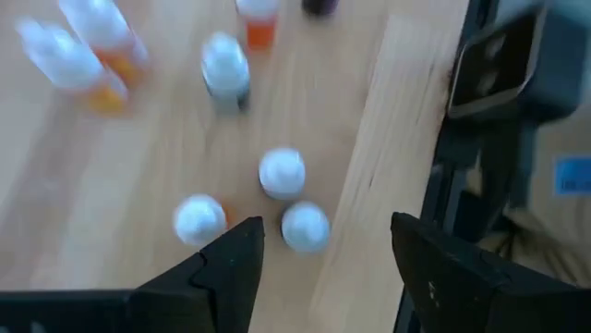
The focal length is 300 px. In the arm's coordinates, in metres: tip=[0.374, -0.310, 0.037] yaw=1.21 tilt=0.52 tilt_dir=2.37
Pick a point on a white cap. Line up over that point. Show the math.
White cap: pixel (282, 167)
Where the gripper would land: (316, 220)
Error right in the image ≈ -0.017 m
Error up in the image ≈ 0.019 m
Image right, in the arm's axes = (cos(yaw), sin(yaw)) = (cos(1.21), sin(1.21)) = (0.353, 0.936)
Image up, in the arm's axes = (-sin(yaw), cos(yaw)) = (-0.936, 0.353)
Move = error right × image right + error up × image up = -0.017 × (0.353, 0.936) + 0.019 × (-0.936, 0.353) = (-0.024, -0.009) m
New position = tip + move = (0.374, -0.310) + (-0.024, -0.009) = (0.350, -0.319) m
Length of the move = √((-0.024)² + (-0.009)²) = 0.026 m
Lined up already (within 0.02 m)? 0.026 ≥ 0.02, so no
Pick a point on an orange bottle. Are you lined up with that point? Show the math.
Orange bottle: pixel (263, 29)
Where the gripper would land: (316, 220)
Error right in the image ≈ -0.021 m
Error up in the image ≈ 0.087 m
Image right, in the arm's axes = (cos(yaw), sin(yaw)) = (cos(1.21), sin(1.21)) = (0.353, 0.936)
Image up, in the arm's axes = (-sin(yaw), cos(yaw)) = (-0.936, 0.353)
Move = error right × image right + error up × image up = -0.021 × (0.353, 0.936) + 0.087 × (-0.936, 0.353) = (-0.089, 0.011) m
New position = tip + move = (0.374, -0.310) + (-0.089, 0.011) = (0.285, -0.299) m
Length of the move = √((-0.089)² + 0.011²) = 0.090 m
Lined up (within 0.02 m)? 0.090 ≥ 0.02, so no
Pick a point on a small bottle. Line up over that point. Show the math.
Small bottle: pixel (65, 58)
Where the gripper would land: (316, 220)
Error right in the image ≈ -0.090 m
Error up in the image ≈ 0.055 m
Image right, in the arm's axes = (cos(yaw), sin(yaw)) = (cos(1.21), sin(1.21)) = (0.353, 0.936)
Image up, in the arm's axes = (-sin(yaw), cos(yaw)) = (-0.936, 0.353)
Move = error right × image right + error up × image up = -0.090 × (0.353, 0.936) + 0.055 × (-0.936, 0.353) = (-0.083, -0.065) m
New position = tip + move = (0.374, -0.310) + (-0.083, -0.065) = (0.291, -0.375) m
Length of the move = √((-0.083)² + (-0.065)²) = 0.105 m
Lined up already (within 0.02 m)? 0.105 ≥ 0.02, so no
